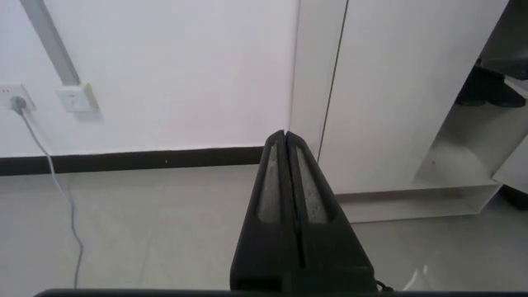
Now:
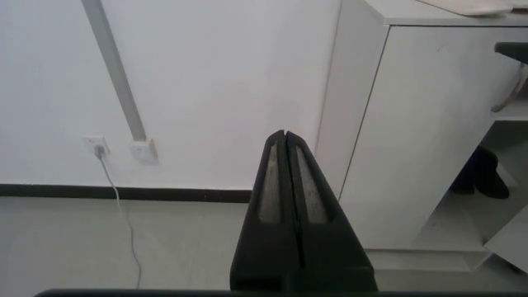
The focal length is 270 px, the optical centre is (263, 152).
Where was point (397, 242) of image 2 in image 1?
[396, 182]
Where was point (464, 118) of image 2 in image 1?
out of view
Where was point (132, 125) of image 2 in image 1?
[57, 62]
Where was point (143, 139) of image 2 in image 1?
[76, 82]
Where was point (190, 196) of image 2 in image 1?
[147, 162]
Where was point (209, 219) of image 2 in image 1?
[171, 186]
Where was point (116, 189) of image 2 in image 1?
[51, 159]
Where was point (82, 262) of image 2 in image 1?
out of view
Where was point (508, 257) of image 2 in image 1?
[522, 186]
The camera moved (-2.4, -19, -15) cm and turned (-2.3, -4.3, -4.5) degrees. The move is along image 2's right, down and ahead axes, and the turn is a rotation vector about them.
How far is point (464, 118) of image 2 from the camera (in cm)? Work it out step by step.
Match in image 1: out of view, so can't triangulate
Estimated depth ≈ 49.0 cm
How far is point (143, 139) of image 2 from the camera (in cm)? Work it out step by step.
Match in image 1: (76, 82)
Lens distortion: small
Corrected for the turn = (76, 82) rotated by (2.3, 4.3, 4.5) degrees = (109, 61)
Parallax in y = 61 − 139 = -78 px
Pixels from centre = 61 − 152 = -91 px
Depth = (focal length × move down − pixels from centre × move ahead) / parallax = (270 × (-19) − (-91) × (-15)) / (-78) = (-5130 − 1365) / (-78) = -6495 / (-78) = 83.3 cm
